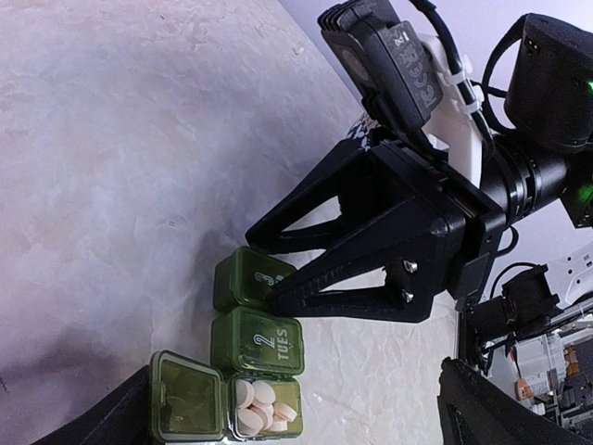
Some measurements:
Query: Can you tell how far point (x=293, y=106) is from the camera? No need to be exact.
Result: approx. 318 mm
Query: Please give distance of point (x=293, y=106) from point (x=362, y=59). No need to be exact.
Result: approx. 226 mm
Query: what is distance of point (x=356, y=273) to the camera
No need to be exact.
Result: approx. 128 mm
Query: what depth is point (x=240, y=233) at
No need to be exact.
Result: approx. 189 mm
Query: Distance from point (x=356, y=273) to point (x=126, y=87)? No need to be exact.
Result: approx. 166 mm
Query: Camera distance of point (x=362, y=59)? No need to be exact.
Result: approx. 102 mm
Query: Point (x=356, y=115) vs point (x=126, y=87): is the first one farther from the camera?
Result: yes
